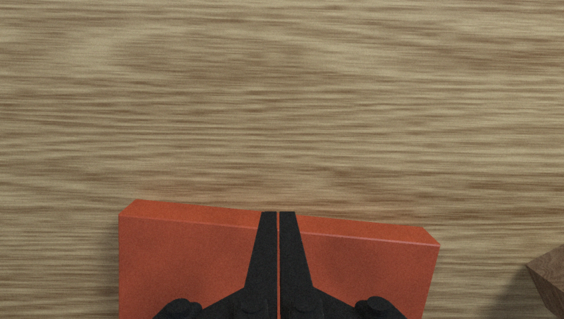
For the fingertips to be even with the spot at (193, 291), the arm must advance 5.2 centimeters.
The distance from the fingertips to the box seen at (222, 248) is 6.9 centimeters.
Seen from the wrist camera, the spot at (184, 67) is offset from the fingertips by 5.3 centimeters left.
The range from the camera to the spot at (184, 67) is 18.2 centimeters.
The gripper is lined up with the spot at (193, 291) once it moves 5.0 centimeters left and 6.1 centimeters down.
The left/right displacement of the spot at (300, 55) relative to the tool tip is 1.3 centimeters right.
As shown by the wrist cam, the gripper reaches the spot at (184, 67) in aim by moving up.
